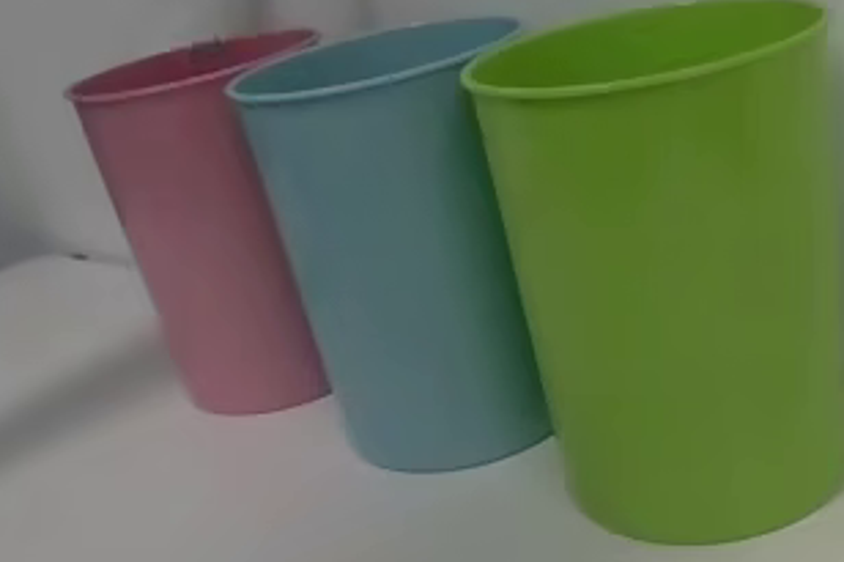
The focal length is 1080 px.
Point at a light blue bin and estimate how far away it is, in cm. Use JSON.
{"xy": [404, 245], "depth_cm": 54.0}
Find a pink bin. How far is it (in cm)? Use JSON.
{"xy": [195, 234], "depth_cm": 65.7}
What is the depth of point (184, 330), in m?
0.701
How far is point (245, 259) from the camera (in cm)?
66.4
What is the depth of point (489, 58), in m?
0.516
